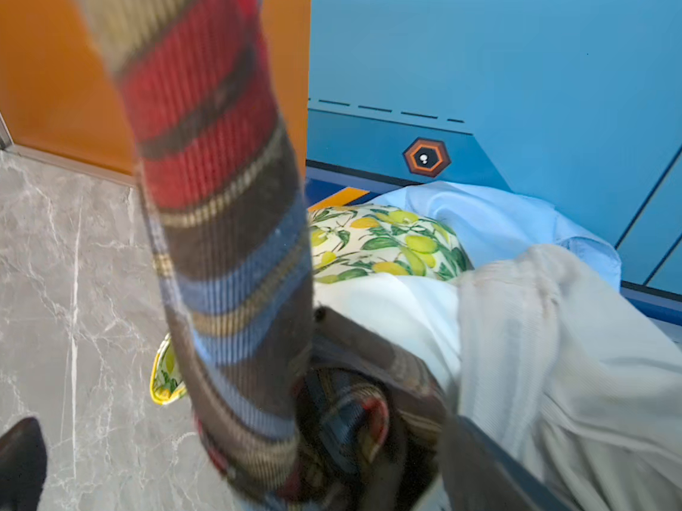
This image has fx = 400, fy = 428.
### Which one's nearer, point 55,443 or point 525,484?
Point 525,484

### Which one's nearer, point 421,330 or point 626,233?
Point 421,330

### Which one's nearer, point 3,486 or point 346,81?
Point 3,486

